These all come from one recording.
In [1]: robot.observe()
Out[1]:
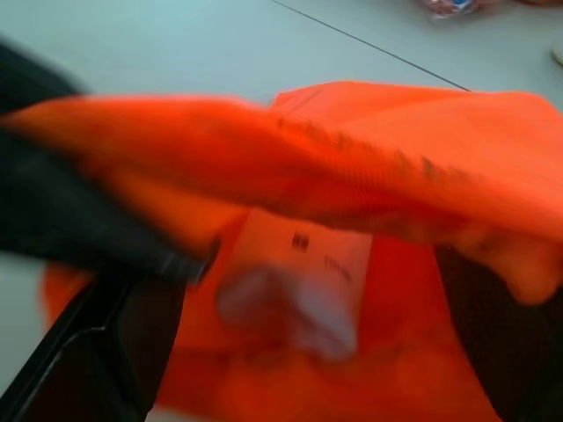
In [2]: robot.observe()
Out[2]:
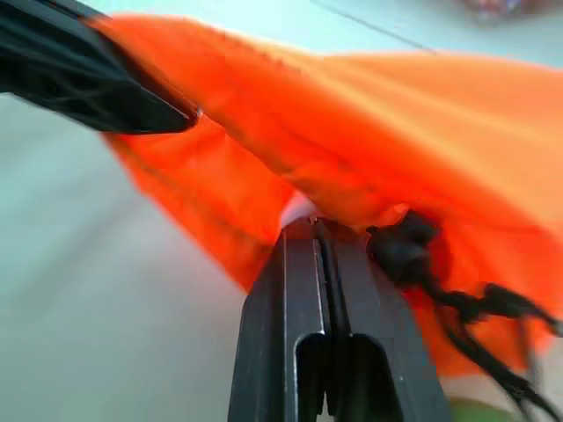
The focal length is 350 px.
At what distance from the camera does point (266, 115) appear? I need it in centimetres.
8.3 cm.
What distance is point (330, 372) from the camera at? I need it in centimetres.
6.0 cm.
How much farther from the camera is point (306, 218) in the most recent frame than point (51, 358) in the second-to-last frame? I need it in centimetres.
3.5 cm.
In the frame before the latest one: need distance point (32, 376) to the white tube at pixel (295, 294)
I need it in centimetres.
5.8 cm.
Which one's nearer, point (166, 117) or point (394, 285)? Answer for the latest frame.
Point (394, 285).
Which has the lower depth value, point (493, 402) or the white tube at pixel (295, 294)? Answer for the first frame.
Point (493, 402).
